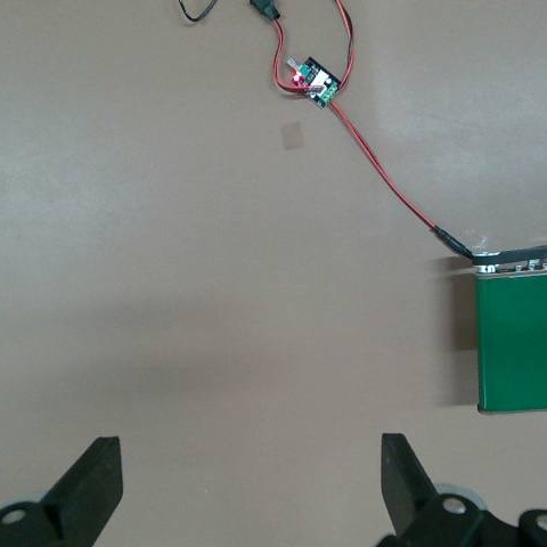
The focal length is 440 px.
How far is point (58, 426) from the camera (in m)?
0.583
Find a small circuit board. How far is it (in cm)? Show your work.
Position in the image: (319, 82)
Endpoints: (288, 59), (332, 96)
Size in pixels = √((332 - 288)² + (96 - 59)²) = 57 px
Real size ≈ 6.6 cm
Depth = focal length · real size / size in pixels = 440 · 6.6 / 57 = 50.9 cm
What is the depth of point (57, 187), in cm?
54.0
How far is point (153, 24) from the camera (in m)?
0.511
